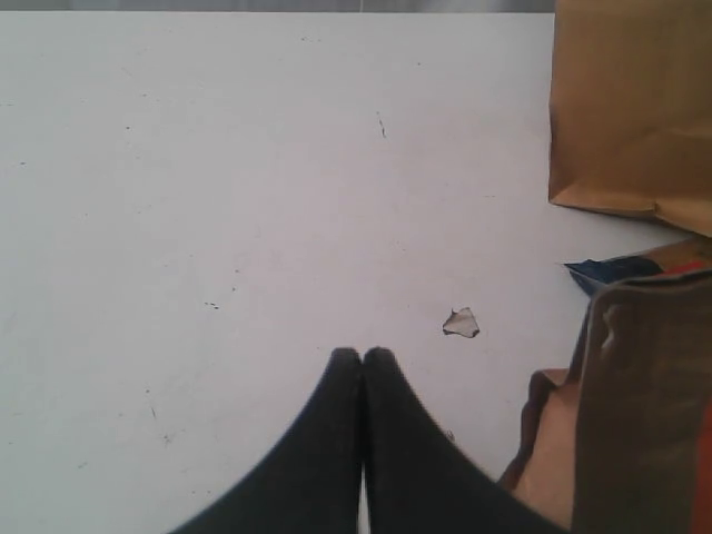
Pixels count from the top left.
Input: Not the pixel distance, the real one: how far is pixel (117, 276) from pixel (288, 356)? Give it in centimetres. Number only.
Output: 11.9
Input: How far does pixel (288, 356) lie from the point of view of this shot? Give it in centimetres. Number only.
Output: 29.3
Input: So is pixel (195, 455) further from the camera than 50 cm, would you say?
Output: No.
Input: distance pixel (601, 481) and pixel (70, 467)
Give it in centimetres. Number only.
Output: 21.7
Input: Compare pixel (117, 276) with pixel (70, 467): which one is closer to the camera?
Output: pixel (70, 467)
